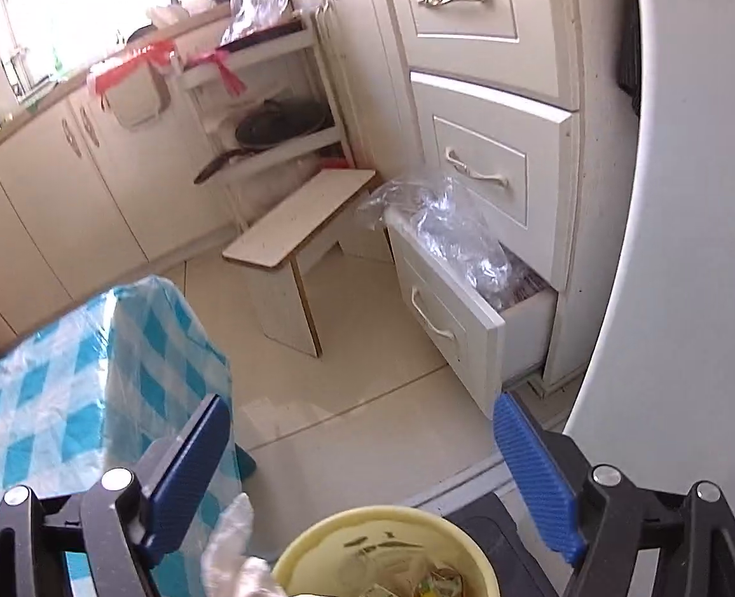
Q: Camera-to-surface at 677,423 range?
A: 0.134 m
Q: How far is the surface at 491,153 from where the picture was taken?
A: 0.439 m
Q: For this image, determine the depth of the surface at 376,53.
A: 0.599 m
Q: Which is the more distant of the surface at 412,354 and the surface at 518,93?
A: the surface at 412,354
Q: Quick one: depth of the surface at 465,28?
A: 0.356 m
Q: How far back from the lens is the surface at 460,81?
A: 0.437 m
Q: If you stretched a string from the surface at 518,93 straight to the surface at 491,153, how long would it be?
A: 0.099 m
